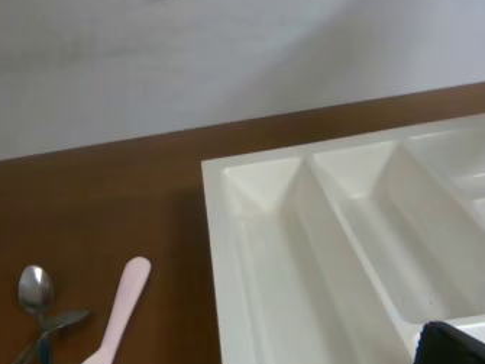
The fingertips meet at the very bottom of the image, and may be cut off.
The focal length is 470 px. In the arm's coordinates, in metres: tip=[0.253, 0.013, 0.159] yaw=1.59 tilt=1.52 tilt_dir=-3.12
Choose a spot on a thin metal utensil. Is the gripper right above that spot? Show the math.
Thin metal utensil: at (71, 318)
Going straight down, the gripper lands: below the image
Offset right in the image ≈ -0.121 m
Offset up in the image ≈ 0.189 m
Image right, in the arm's axes = (cos(yaw), sin(yaw)) = (cos(1.59), sin(1.59)) = (-0.019, 1.000)
Image up, in the arm's axes = (-sin(yaw), cos(yaw)) = (-1.000, -0.019)
Move = offset right · image right + offset up · image up = -0.121 · (-0.019, 1.000) + 0.189 · (-1.000, -0.019) = (-0.187, -0.125) m
Target = tip + move = (0.253, 0.013) + (-0.187, -0.125) = (0.066, -0.112) m
Length of the move = √((-0.187)² + (-0.125)²) = 0.225 m
Lined up (within 0.02 m)? 0.225 ≥ 0.02, so no
